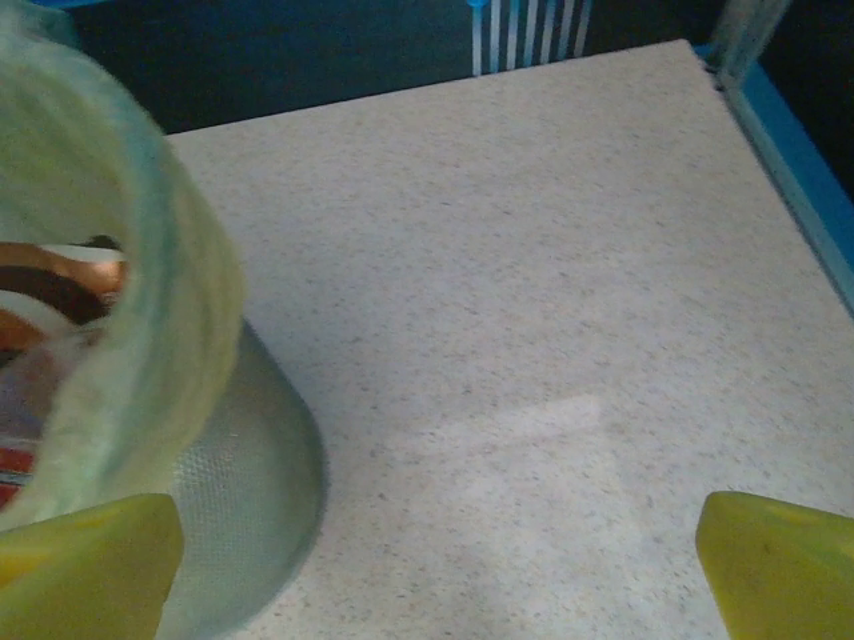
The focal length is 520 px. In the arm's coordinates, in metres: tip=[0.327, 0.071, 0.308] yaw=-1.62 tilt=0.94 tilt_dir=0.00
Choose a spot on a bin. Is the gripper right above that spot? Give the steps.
Bin: pixel (147, 334)
Going straight down, the gripper lands at: (466, 573)
Error right in the image: about -0.073 m
Error up in the image: about 0.046 m
Image right, in the arm's axes = (cos(yaw), sin(yaw)) = (cos(-1.62), sin(-1.62)) = (-0.049, -0.999)
Image up, in the arm's axes = (-sin(yaw), cos(yaw)) = (0.999, -0.049)
Move = error right * image right + error up * image up = -0.073 * (-0.049, -0.999) + 0.046 * (0.999, -0.049) = (0.050, 0.071) m
New position = tip + move = (0.327, 0.071) + (0.050, 0.071) = (0.377, 0.142) m
Distance to move = sqrt(0.050^2 + 0.071^2) = 0.087 m
Lined up (within 0.02 m)? 0.087 >= 0.02, so no
